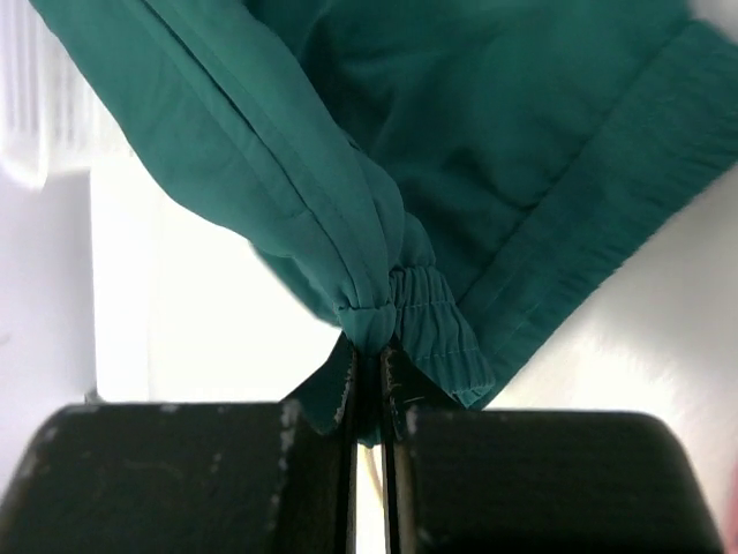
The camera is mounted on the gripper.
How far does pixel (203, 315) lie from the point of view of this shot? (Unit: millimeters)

Roughly 520 mm from the viewpoint.

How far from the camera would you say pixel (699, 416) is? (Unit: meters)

The camera is 0.218 m from pixel (699, 416).

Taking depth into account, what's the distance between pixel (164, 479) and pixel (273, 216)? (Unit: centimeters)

About 13.7 cm, straight-line.

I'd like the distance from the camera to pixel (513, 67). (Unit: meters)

Estimated at 0.230 m.

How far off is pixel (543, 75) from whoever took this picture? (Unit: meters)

0.227 m or so.

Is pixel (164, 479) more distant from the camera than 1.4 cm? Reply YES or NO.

YES.

